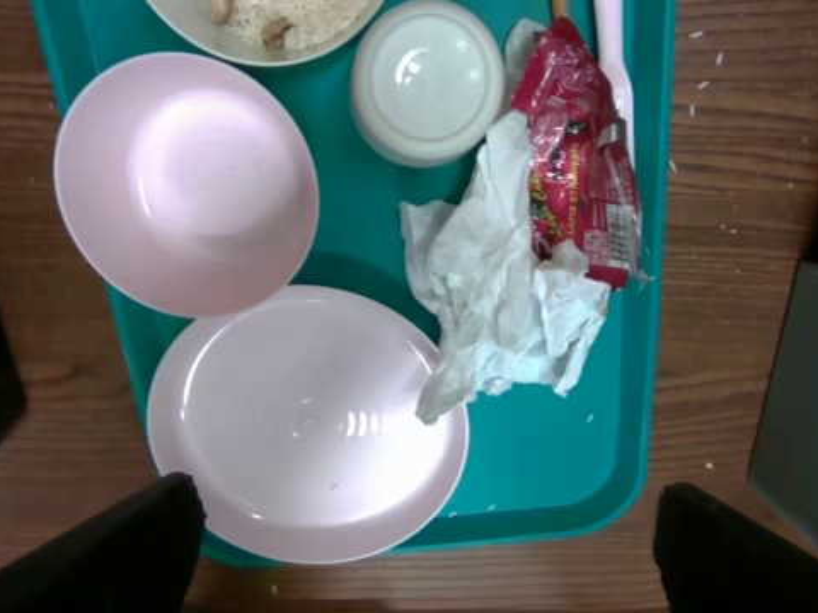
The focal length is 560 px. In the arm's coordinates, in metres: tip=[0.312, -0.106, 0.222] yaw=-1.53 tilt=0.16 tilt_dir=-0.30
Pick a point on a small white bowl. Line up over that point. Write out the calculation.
Small white bowl: at (426, 87)
Spot straight below the gripper: (408, 251)
Offset right in the picture ≈ 0.005 m
Offset up in the picture ≈ 0.078 m
Picture right, in the arm's axes = (cos(yaw), sin(yaw)) = (cos(-1.53), sin(-1.53)) = (0.041, -0.999)
Picture up, in the arm's axes = (-sin(yaw), cos(yaw)) = (0.999, 0.041)
Move = offset right · picture right + offset up · picture up = 0.005 · (0.041, -0.999) + 0.078 · (0.999, 0.041) = (0.078, -0.002) m
Target = tip + move = (0.312, -0.106) + (0.078, -0.002) = (0.390, -0.108) m
Distance to move = √(0.078² + (-0.002)²) = 0.078 m
Lined up before moving (within 0.02 m)? 0.078 ≥ 0.02, so no
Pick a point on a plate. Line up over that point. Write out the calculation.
Plate: at (290, 377)
Spot straight below the gripper: (408, 251)
Offset right in the picture ≈ -0.070 m
Offset up in the picture ≈ -0.078 m
Picture right, in the arm's axes = (cos(yaw), sin(yaw)) = (cos(-1.53), sin(-1.53)) = (0.041, -0.999)
Picture up, in the arm's axes = (-sin(yaw), cos(yaw)) = (0.999, 0.041)
Move = offset right · picture right + offset up · picture up = -0.070 · (0.041, -0.999) + (-0.078) · (0.999, 0.041) = (-0.081, 0.067) m
Target = tip + move = (0.312, -0.106) + (-0.081, 0.067) = (0.231, -0.039) m
Distance to move = √((-0.081)² + 0.067²) = 0.105 m
Lined up before moving (within 0.02 m)? 0.105 ≥ 0.02, so no
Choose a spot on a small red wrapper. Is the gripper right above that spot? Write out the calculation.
Small red wrapper: at (583, 184)
Spot straight below the gripper: (408, 251)
Offset right in the picture ≈ 0.087 m
Offset up in the picture ≈ 0.038 m
Picture right, in the arm's axes = (cos(yaw), sin(yaw)) = (cos(-1.53), sin(-1.53)) = (0.041, -0.999)
Picture up, in the arm's axes = (-sin(yaw), cos(yaw)) = (0.999, 0.041)
Move = offset right · picture right + offset up · picture up = 0.087 · (0.041, -0.999) + 0.038 · (0.999, 0.041) = (0.042, -0.085) m
Target = tip + move = (0.312, -0.106) + (0.042, -0.085) = (0.354, -0.191) m
Distance to move = √(0.042² + (-0.085)²) = 0.095 m
Lined up (within 0.02 m)? 0.095 ≥ 0.02, so no
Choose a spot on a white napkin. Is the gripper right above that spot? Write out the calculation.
White napkin: at (518, 307)
Spot straight below the gripper: (408, 251)
Offset right in the picture ≈ 0.055 m
Offset up in the picture ≈ -0.022 m
Picture right, in the arm's axes = (cos(yaw), sin(yaw)) = (cos(-1.53), sin(-1.53)) = (0.041, -0.999)
Picture up, in the arm's axes = (-sin(yaw), cos(yaw)) = (0.999, 0.041)
Move = offset right · picture right + offset up · picture up = 0.055 · (0.041, -0.999) + (-0.022) · (0.999, 0.041) = (-0.020, -0.056) m
Target = tip + move = (0.312, -0.106) + (-0.020, -0.056) = (0.292, -0.162) m
Distance to move = √((-0.020)² + (-0.056)²) = 0.059 m
Lined up (within 0.02 m)? 0.059 ≥ 0.02, so no
